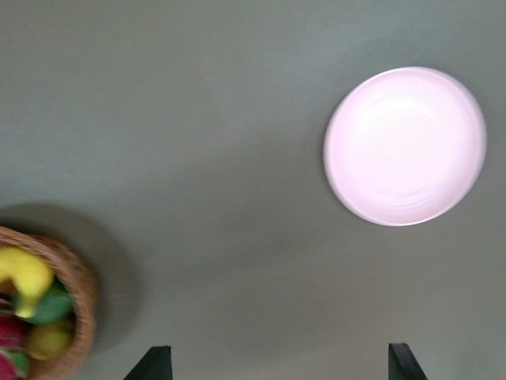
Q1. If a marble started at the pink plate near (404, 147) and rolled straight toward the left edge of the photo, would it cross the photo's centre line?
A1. yes

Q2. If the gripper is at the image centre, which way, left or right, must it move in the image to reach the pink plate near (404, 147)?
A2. right

